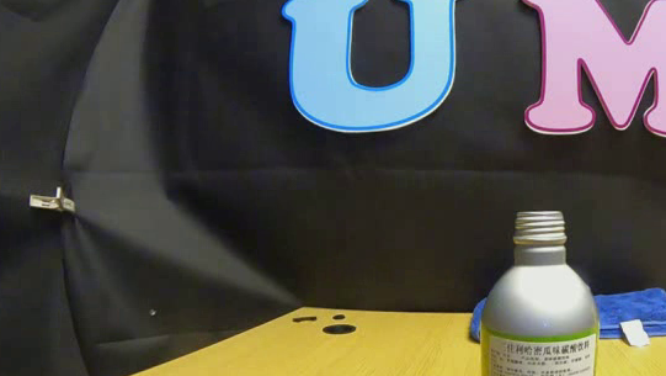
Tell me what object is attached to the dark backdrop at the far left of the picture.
It is a small metal clip.
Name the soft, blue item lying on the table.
a blue cloth
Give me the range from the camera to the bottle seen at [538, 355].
15.0 cm.
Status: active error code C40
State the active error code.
C40
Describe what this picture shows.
An open silver bottle with a green and white label stands on a wooden table with a blue cloth behind it, in front of a black backdrop with large blue and pink letters.
